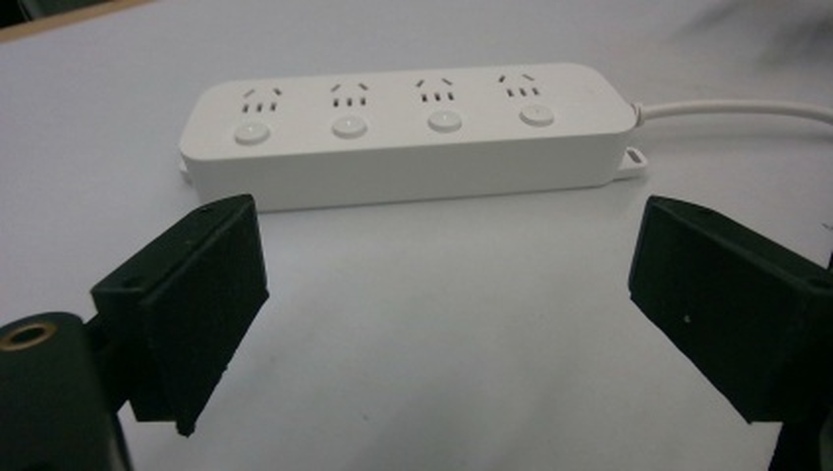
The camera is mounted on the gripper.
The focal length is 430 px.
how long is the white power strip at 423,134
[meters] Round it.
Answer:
around 0.20 meters
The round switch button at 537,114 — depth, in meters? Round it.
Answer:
around 0.19 meters
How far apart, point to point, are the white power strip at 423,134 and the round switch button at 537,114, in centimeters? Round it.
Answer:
around 5 centimeters
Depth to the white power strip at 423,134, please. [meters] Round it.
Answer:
around 0.18 meters
